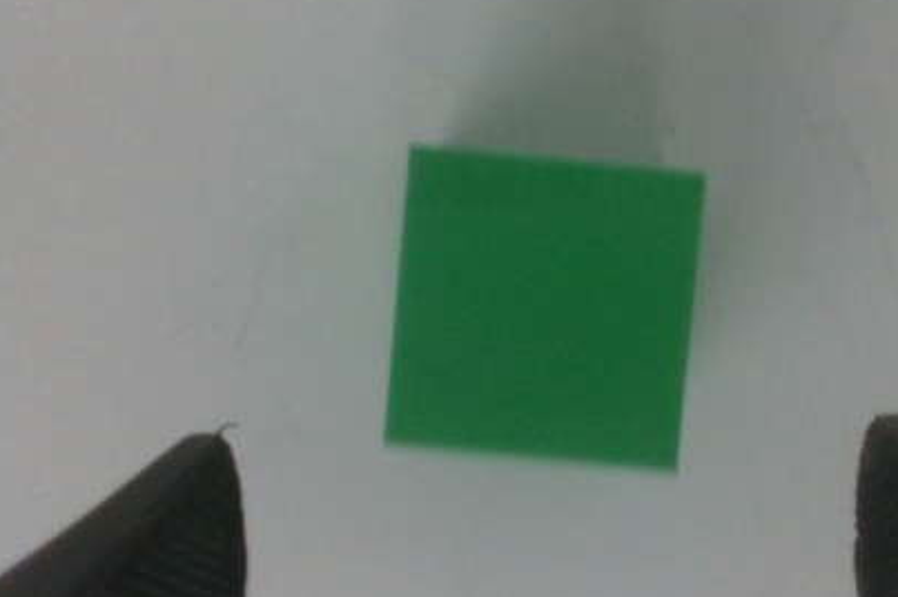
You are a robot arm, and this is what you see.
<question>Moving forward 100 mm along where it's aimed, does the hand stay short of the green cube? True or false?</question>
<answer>False</answer>
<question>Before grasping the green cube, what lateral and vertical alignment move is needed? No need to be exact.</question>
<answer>Correction is 2 mm right and 0 mm up.</answer>
